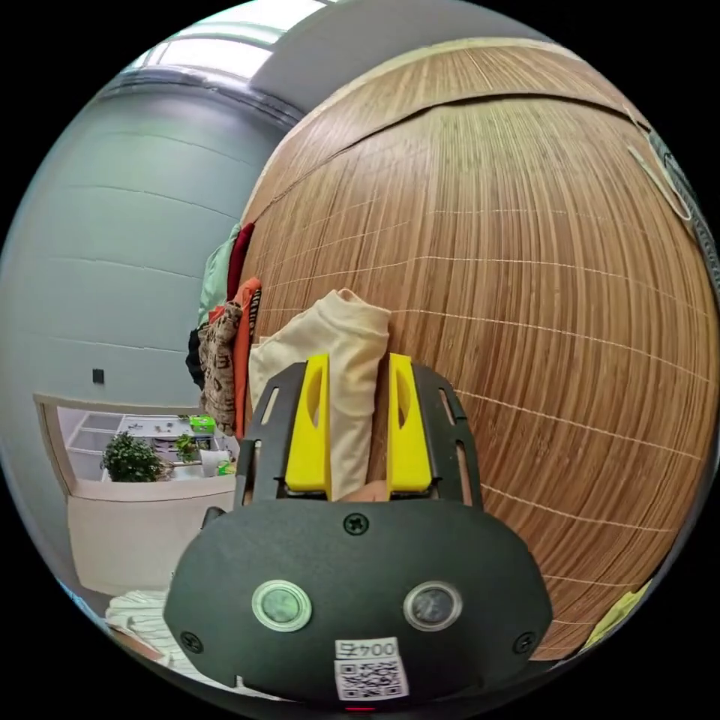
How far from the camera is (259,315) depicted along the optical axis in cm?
45.6

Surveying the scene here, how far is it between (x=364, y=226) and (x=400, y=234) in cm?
7.0

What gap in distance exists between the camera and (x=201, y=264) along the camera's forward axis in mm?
1146

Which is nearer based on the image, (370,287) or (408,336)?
(408,336)

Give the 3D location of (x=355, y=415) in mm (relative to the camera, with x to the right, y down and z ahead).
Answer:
(-5, 48, 185)

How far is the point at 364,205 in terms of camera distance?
252 millimetres

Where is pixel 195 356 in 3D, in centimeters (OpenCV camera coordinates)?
(-66.8, -2.6, 68.3)

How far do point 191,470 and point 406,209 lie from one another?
3.051 metres

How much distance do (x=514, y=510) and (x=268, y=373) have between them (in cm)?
37.1

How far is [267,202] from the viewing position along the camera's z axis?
1.905 feet

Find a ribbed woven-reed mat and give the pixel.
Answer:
[540,247]

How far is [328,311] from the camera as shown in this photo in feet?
0.692

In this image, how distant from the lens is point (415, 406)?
0.272 ft

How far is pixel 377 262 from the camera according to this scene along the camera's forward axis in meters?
0.228

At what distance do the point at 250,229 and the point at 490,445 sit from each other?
91.7 cm

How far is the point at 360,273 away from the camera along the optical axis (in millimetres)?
245

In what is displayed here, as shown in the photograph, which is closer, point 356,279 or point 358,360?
point 358,360
